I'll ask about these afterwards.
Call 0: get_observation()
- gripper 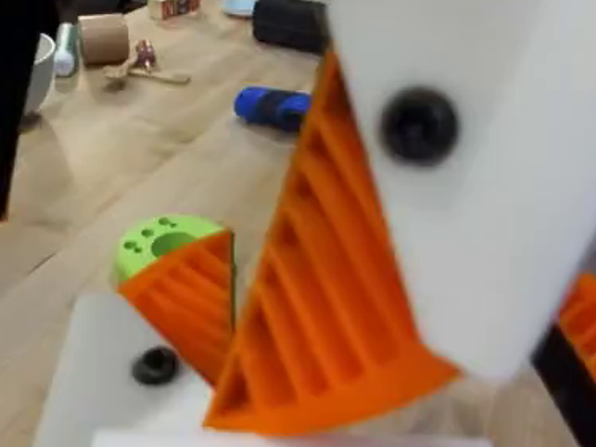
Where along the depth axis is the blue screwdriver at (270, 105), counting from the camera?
61.1 centimeters
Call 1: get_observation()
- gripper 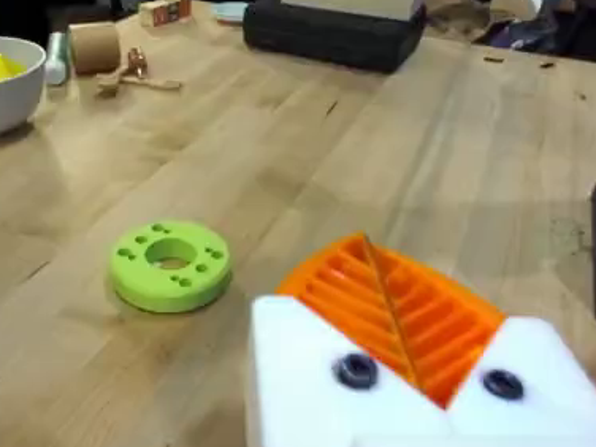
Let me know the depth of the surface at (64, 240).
44.9 centimeters
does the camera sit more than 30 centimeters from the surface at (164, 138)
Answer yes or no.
yes
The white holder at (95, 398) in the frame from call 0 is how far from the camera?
9.9 centimeters
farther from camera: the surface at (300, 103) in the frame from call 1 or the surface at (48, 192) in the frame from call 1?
the surface at (300, 103) in the frame from call 1
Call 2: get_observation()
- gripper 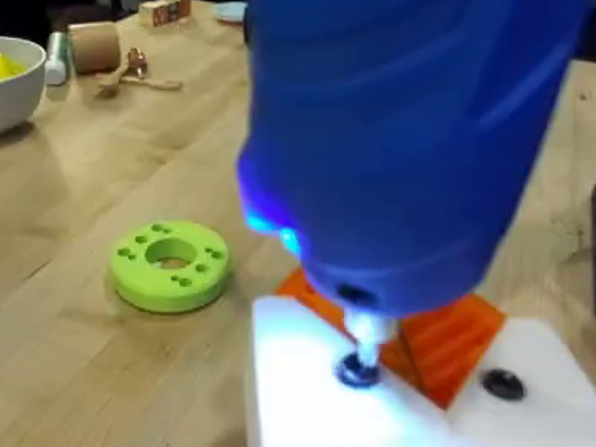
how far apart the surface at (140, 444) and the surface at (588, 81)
76.5 centimeters
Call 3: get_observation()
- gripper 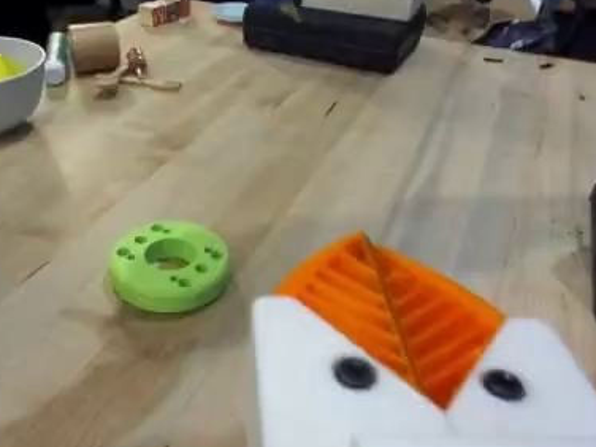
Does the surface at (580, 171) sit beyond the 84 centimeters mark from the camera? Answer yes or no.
no
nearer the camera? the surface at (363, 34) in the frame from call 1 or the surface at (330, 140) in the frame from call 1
the surface at (330, 140) in the frame from call 1
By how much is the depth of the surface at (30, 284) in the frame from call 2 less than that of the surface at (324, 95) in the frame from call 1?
32.8 centimeters
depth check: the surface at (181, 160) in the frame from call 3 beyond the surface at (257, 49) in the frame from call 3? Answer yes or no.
no
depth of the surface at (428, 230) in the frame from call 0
8.9 centimeters
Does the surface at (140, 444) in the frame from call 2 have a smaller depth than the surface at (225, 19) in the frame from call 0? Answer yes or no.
yes
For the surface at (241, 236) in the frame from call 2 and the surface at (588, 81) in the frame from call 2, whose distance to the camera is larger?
the surface at (588, 81) in the frame from call 2
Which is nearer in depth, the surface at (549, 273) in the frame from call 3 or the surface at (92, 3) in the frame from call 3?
the surface at (549, 273) in the frame from call 3
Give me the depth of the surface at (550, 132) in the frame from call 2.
69.0 centimeters
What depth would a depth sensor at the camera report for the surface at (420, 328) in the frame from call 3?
14.3 centimeters
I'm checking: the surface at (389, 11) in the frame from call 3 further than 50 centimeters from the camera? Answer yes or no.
yes
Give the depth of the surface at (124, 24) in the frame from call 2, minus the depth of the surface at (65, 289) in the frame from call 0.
52.3 centimeters
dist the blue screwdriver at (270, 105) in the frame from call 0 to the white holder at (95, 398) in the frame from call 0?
53.5 centimeters
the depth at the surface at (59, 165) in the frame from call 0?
52.9 centimeters
